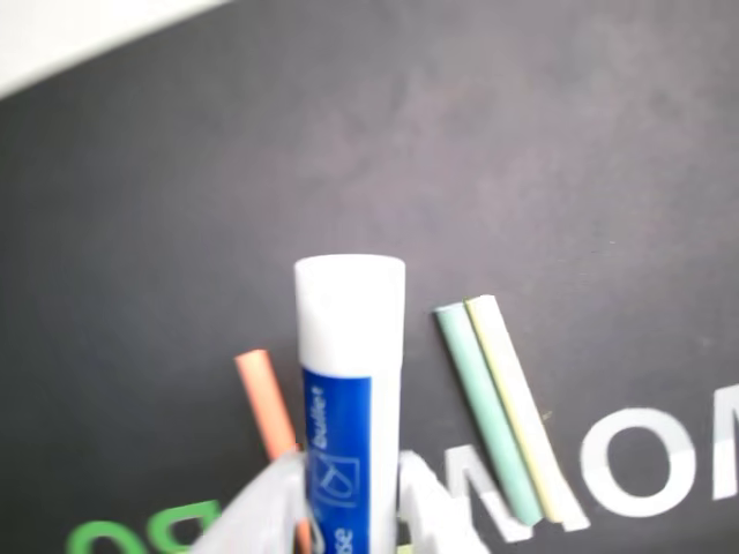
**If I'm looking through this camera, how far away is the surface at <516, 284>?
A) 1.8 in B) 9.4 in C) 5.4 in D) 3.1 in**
C

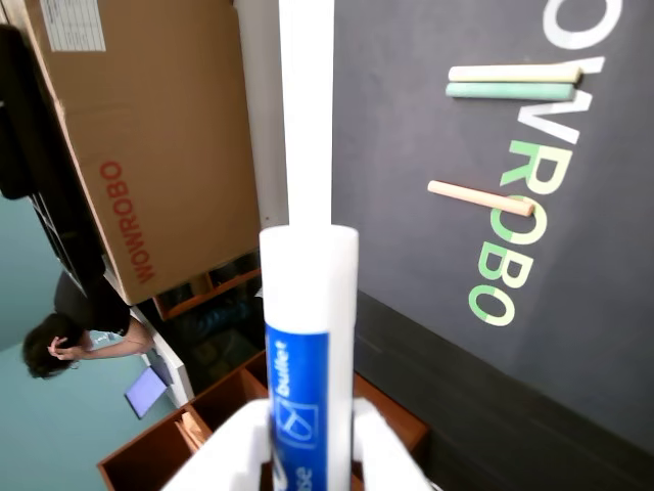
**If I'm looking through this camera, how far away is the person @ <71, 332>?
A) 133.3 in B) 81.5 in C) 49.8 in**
C

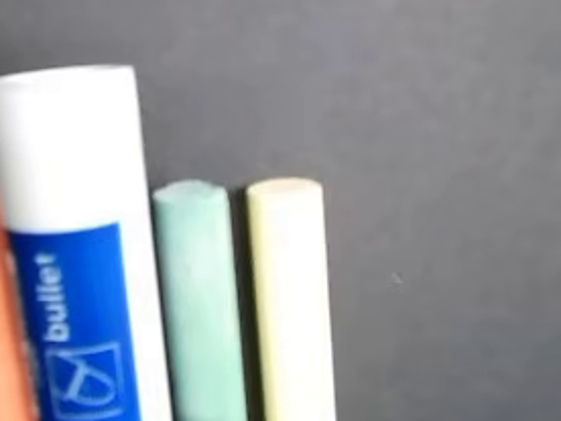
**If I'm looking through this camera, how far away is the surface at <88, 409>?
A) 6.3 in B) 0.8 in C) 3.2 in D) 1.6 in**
C

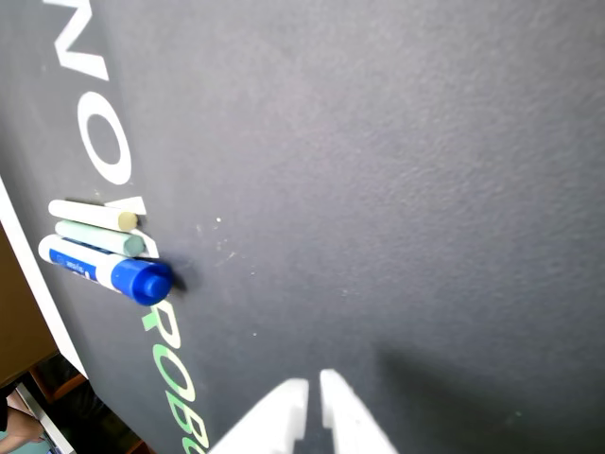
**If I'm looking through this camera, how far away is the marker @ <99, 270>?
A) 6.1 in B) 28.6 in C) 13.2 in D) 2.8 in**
A

